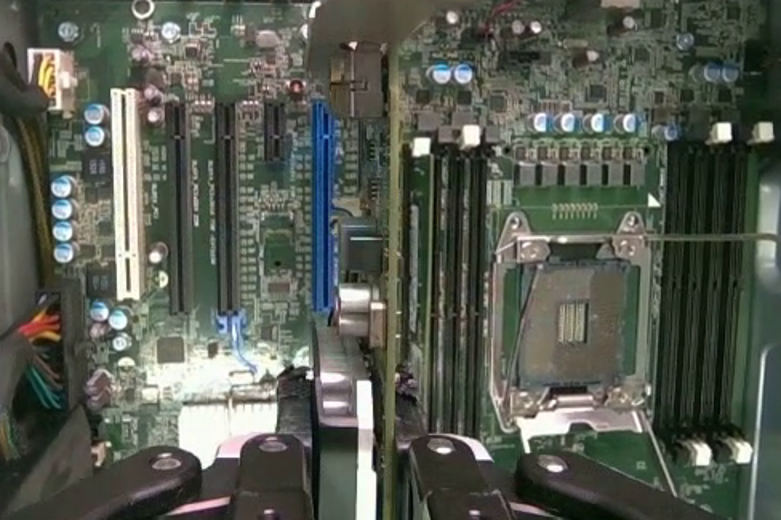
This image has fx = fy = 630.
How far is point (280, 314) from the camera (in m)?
0.278
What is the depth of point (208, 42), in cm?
26.6
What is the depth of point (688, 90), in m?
0.286
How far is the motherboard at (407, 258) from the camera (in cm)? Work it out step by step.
Real size ≈ 31.7 cm
Edges: (56, 267), (750, 250)
Size in the image = sqrt((750 - 56)^2 + (267 - 250)^2) = 694 px
Distance = focal length * real size / size in the image = 630 * 31.7 / 694 = 28.8 cm
